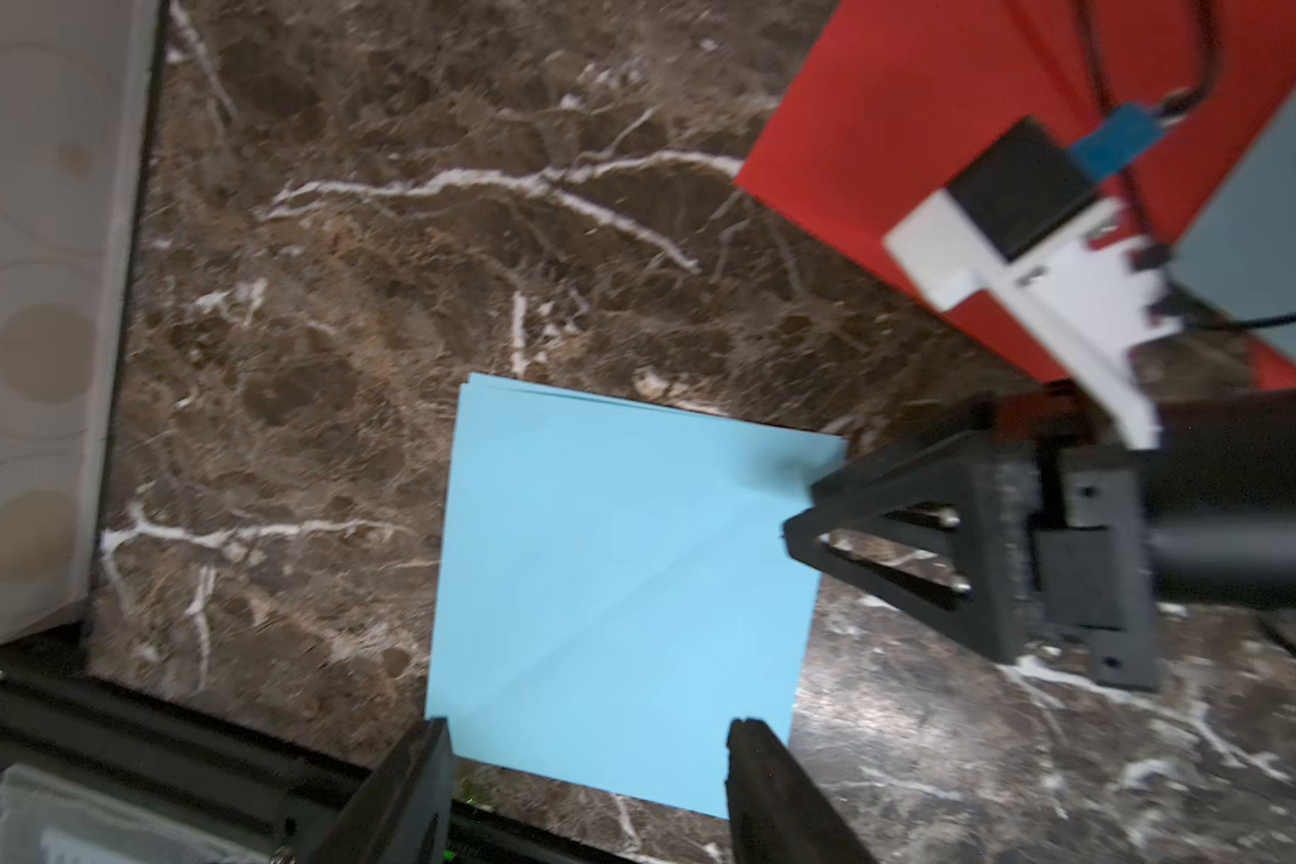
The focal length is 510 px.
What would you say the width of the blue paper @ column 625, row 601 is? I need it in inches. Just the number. 7.4
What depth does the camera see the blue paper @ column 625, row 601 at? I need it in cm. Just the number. 26.0
